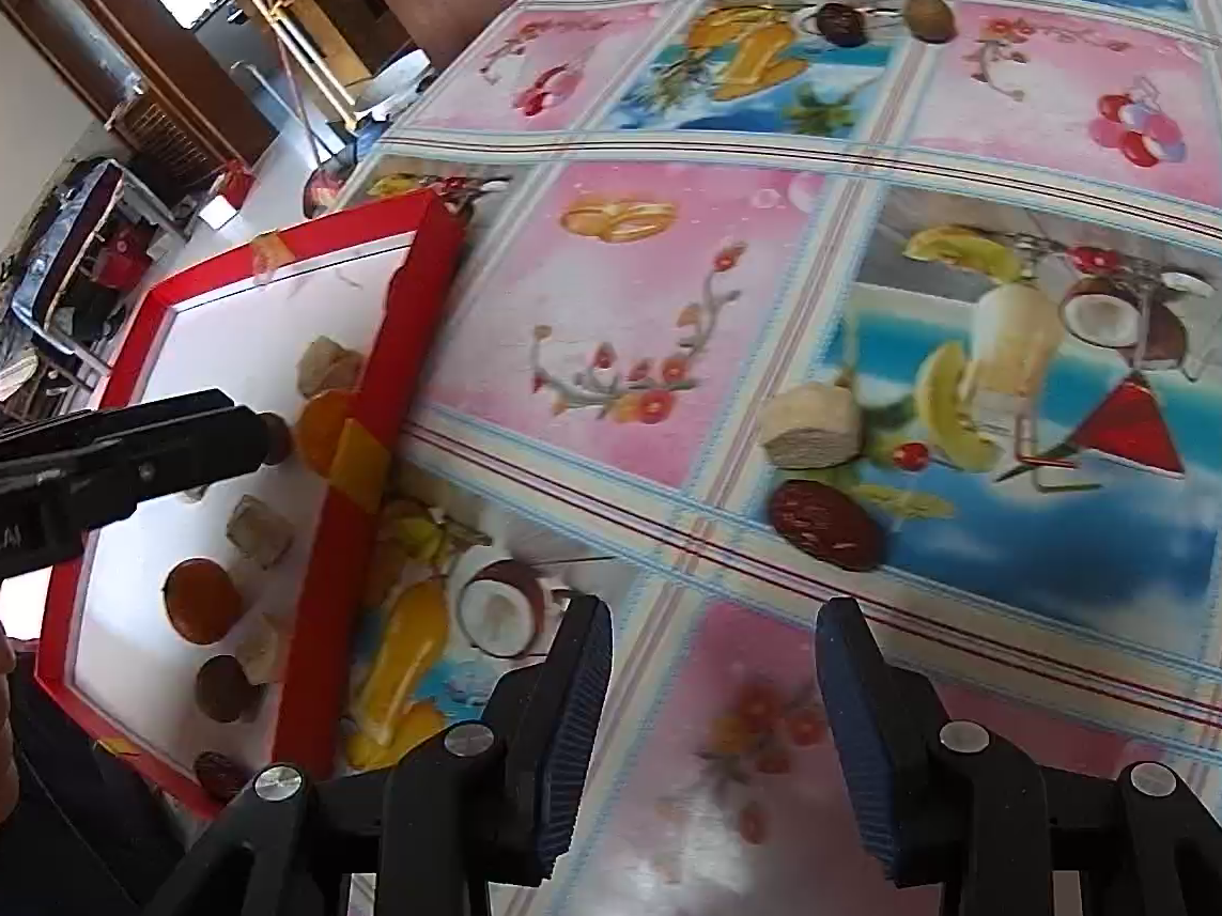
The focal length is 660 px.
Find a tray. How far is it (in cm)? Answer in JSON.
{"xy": [390, 393], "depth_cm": 22.1}
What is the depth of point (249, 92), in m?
2.571
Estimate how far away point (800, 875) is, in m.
0.129
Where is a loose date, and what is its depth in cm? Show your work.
Pixel: (820, 525)
Edge pixels: (770, 495), (883, 552)
Apparent size = √((883 - 770)² + (552 - 495)²) = 127 px
Physical size ≈ 3.1 cm
Depth = focal length · physical size / apparent size = 660 · 3.1 / 127 = 16.1 cm
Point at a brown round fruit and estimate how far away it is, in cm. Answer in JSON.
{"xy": [928, 16], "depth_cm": 23.1}
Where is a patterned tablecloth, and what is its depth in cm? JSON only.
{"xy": [667, 265], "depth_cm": 22.5}
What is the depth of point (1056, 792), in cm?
7.0
